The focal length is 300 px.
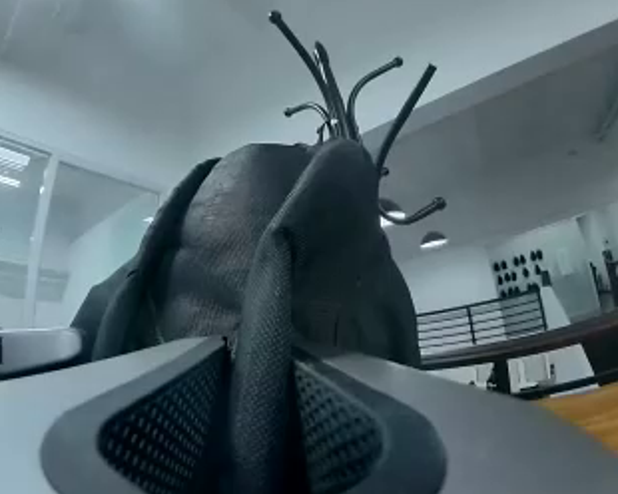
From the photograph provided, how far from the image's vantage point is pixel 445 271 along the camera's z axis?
6469mm

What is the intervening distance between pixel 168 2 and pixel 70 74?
952mm

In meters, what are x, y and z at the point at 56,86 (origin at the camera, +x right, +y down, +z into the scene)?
(-1.814, -1.117, 1.514)

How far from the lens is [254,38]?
2.085 meters

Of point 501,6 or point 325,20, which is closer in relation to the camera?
point 501,6

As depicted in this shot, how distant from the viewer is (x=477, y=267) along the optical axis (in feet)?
21.072

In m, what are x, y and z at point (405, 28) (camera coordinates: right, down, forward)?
(0.629, -1.266, 1.511)

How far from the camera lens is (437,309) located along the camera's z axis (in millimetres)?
6366

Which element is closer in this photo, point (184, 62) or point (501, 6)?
point (501, 6)

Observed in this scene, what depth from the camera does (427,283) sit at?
21.311 ft

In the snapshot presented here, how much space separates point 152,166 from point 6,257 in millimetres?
1316

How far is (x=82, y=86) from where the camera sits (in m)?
1.691

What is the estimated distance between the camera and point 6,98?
1.210 meters

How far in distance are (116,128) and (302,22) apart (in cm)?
170.5

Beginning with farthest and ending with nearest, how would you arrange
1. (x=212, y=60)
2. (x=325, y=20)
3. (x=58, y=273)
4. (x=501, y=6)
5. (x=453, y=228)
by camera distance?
1. (x=453, y=228)
2. (x=212, y=60)
3. (x=325, y=20)
4. (x=58, y=273)
5. (x=501, y=6)

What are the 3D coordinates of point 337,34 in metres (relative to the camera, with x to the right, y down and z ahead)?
(0.248, -1.445, 1.783)

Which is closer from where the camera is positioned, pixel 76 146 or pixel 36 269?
pixel 36 269

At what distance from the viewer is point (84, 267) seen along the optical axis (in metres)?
1.694

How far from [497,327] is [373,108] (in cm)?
599.6

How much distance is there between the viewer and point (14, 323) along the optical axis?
1215 millimetres

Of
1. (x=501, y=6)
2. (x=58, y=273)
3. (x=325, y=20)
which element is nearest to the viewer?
(x=501, y=6)

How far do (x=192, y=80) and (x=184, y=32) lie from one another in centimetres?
46.7

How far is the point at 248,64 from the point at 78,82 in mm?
1402
